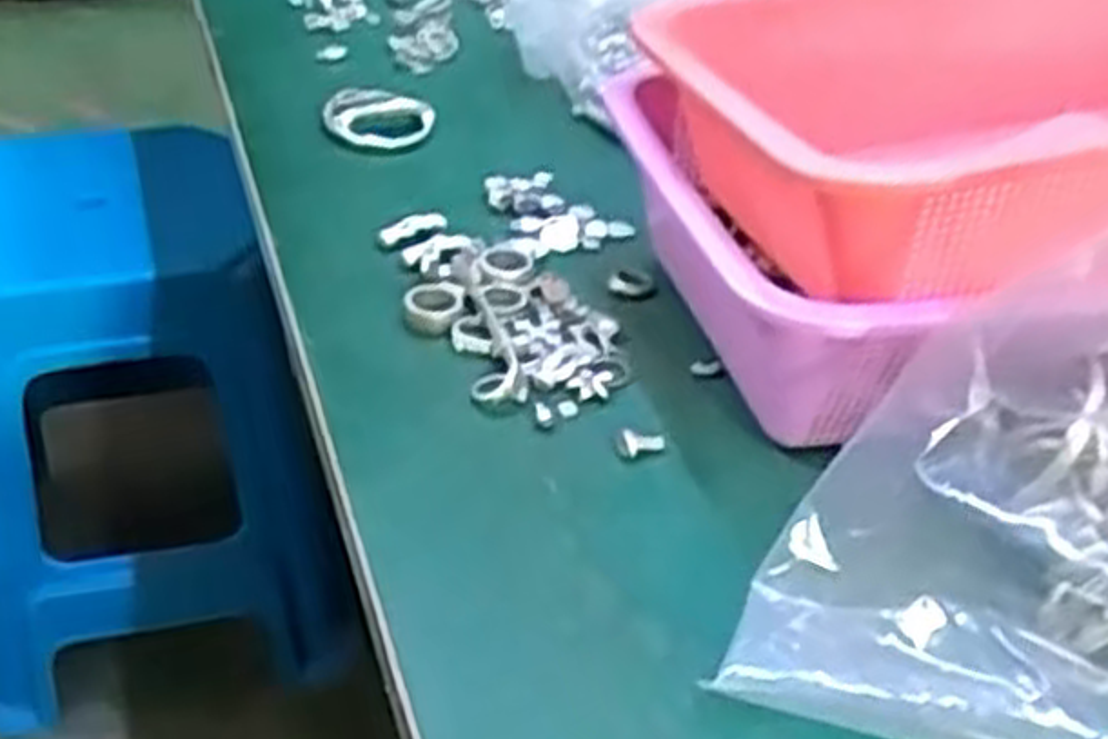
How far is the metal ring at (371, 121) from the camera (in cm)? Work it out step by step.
Edge pixels: (320, 117), (435, 125)
Physical span ≈ 6.6 cm
Span in the image = √((435 - 320)² + (125 - 117)²) = 115 px
Focal length ≈ 1310 px
Depth = focal length · physical span / span in the image = 1310 · 6.6 / 115 = 75.2 cm
